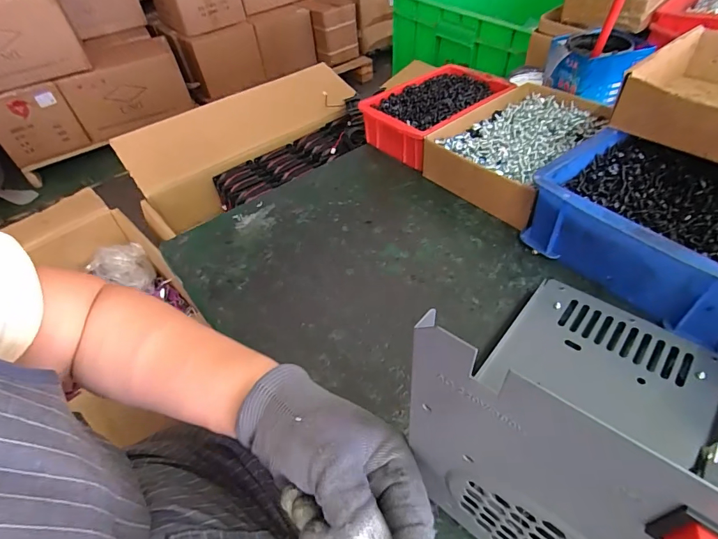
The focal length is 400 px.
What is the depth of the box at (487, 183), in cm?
51.8
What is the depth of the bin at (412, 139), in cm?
58.7
